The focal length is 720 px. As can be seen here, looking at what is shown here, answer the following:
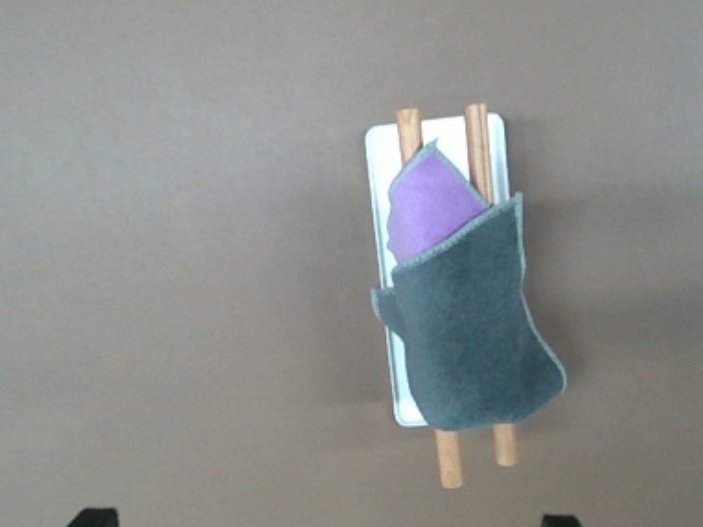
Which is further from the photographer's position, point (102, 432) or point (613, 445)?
point (102, 432)

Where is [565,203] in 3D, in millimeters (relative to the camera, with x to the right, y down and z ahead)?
(168, -47, 554)

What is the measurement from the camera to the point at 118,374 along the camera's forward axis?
60.6 centimetres

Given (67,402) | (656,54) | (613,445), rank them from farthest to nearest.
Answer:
(67,402), (613,445), (656,54)

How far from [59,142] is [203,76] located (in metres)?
0.131

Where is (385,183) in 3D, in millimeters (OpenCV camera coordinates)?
(27, -62, 558)

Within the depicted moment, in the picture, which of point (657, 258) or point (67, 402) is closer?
point (657, 258)

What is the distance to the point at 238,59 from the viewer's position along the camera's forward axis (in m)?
0.566

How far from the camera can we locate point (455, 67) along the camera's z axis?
1.805 ft

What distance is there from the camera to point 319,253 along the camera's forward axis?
1.895ft

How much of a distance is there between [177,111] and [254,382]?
0.228 meters

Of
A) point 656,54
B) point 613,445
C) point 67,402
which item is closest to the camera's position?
point 656,54

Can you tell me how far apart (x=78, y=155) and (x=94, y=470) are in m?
0.268

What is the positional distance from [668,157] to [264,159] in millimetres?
315

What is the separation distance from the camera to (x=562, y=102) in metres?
0.545

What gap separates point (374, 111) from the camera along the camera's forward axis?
0.560 meters

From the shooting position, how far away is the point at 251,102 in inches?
22.40

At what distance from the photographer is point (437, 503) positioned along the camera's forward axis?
592 millimetres

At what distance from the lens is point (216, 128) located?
57.4 cm

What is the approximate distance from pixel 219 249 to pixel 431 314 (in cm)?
21.8

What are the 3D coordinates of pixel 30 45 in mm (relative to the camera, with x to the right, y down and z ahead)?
(-256, -174, 581)

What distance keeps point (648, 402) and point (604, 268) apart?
11.6cm

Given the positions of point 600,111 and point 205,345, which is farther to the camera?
point 205,345
